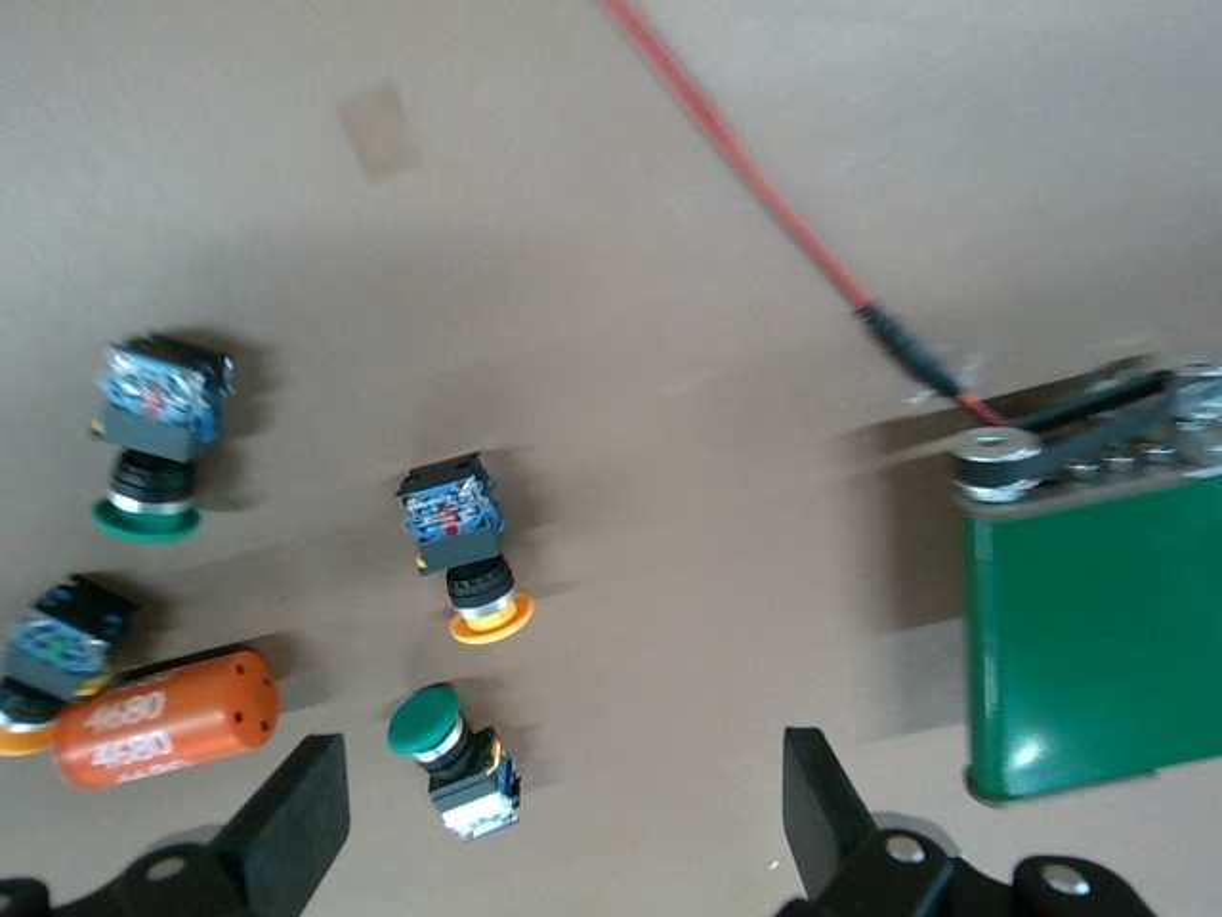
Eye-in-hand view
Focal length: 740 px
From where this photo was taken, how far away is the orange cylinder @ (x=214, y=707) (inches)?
I'd estimate 12.9 in.
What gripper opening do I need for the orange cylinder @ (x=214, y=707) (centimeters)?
Something like 4.3 cm.
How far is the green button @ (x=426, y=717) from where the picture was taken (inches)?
14.1 in.
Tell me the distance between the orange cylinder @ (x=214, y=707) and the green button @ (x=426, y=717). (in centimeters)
Just about 9.3 cm.
